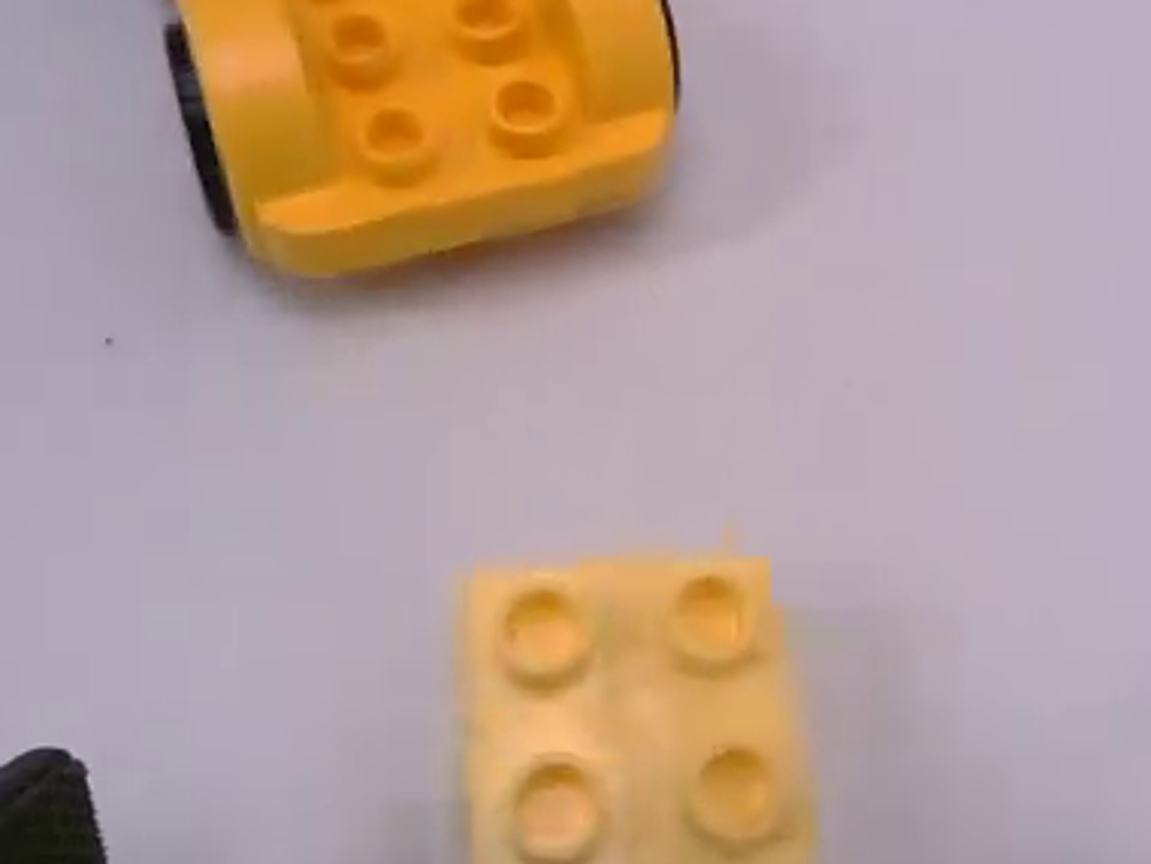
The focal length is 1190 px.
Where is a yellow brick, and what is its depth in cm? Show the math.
Position in the image: (641, 820)
Edges: (465, 832), (815, 817)
Span in pixels = sqrt((815 - 465)^2 + (832 - 817)^2) = 350 px
Actual span ≈ 3.1 cm
Distance = focal length * actual span / span in pixels = 1190 * 3.1 / 350 = 10.5 cm
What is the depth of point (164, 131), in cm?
16.7
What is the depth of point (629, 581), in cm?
11.5
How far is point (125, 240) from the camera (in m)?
0.157
